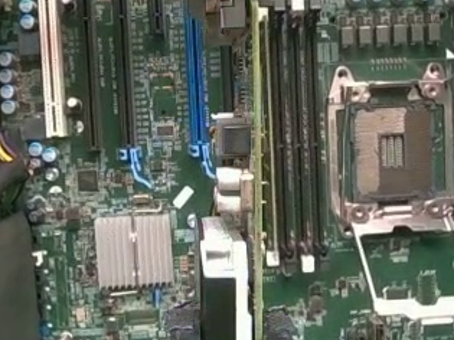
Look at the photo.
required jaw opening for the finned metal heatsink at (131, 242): 4.3 centimetres
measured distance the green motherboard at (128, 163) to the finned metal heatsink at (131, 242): 4.6 centimetres
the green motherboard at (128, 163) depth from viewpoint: 33.3 centimetres
